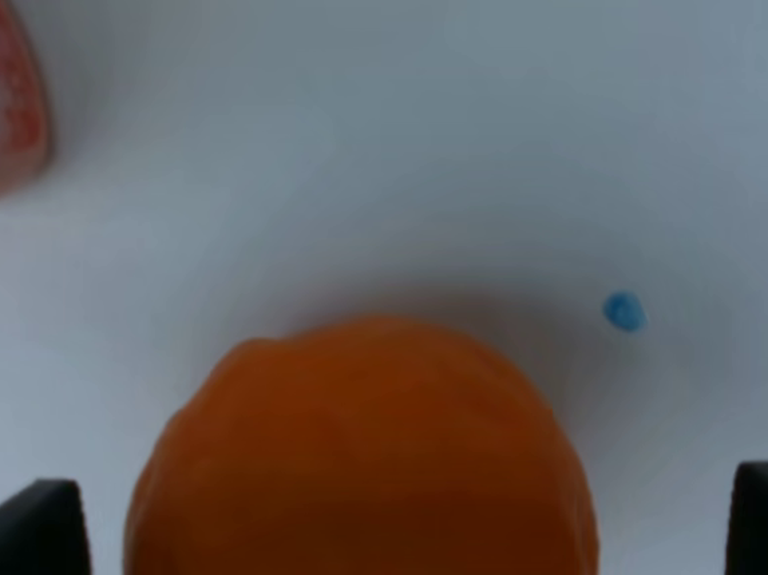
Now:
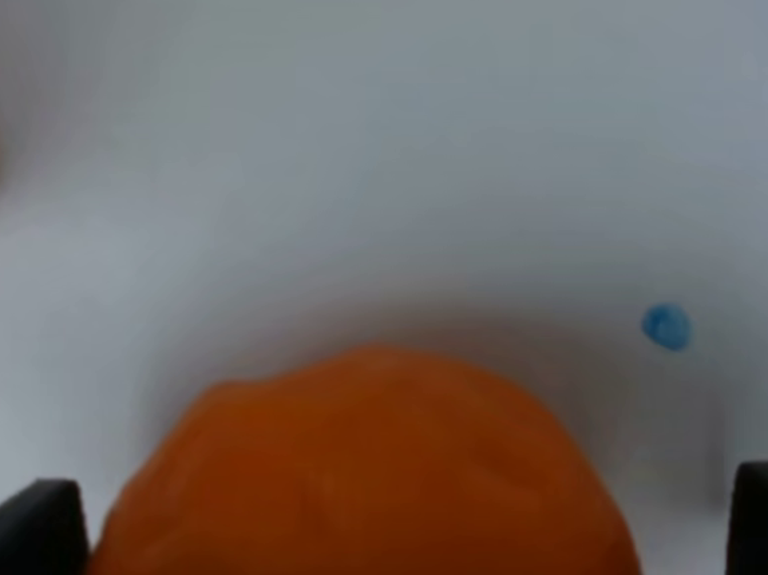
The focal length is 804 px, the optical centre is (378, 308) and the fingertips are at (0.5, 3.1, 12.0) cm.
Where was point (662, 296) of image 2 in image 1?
[621, 285]
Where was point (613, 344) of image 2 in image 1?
[578, 324]
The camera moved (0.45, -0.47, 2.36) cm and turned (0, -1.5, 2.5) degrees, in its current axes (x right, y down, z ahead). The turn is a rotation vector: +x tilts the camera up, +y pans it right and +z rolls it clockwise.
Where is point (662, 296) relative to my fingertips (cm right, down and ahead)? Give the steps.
In image 1: (621, 285)
Lens distortion: small
Corrected for the turn = (621, 285) rotated by (0, 1.5, -2.5) degrees = (643, 274)
Disparity in y = 274 - 296 = -22 px
Pixels from centre = 274 - 308 = -34 px
Depth = (focal length · move down - pixels from centre · move ahead) / disparity = (804 · (-0.47) - (-34) · 2.36) / (-22) = (-377.88 - (-80.24)) / (-22) = -297.64 / (-22) = 13.5 cm
Right of the camera = (x - centre x) · depth / focal length = (662 - 378) · 13.5 / 804 = 4.8 cm
Down from the camera = (y - centre y) · depth / focal length = (296 - 308) · 13.5 / 804 = -0.2 cm
From the fingertips = (right, down, depth) - fingertips = (4.8, -0.2, 13.5) - (0.5, 3.1, 12.0) = (4.3, -3.3, 1.5) cm
Is that point where the fingertips would close? no
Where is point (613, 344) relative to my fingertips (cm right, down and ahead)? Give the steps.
In image 1: (578, 324)
Lens distortion: small
Corrected for the turn = (578, 324) rotated by (0, 1.5, -2.5) degrees = (601, 315)
Disparity in y = 315 - 344 = -29 px
Pixels from centre = 315 - 308 = 7 px
Depth = (focal length · move down - pixels from centre · move ahead) / disparity = (804 · (-0.47) - 7 · 2.36) / (-29) = (-377.88 - 16.52) / (-29) = -394.4 / (-29) = 13.6 cm
Right of the camera = (x - centre x) · depth / focal length = (613 - 378) · 13.6 / 804 = 4.0 cm
Down from the camera = (y - centre y) · depth / focal length = (344 - 308) · 13.6 / 804 = 0.6 cm
From the fingertips = (right, down, depth) - fingertips = (4.0, 0.6, 13.6) - (0.5, 3.1, 12.0) = (3.5, -2.5, 1.6) cm
Is that point where the fingertips would close? no
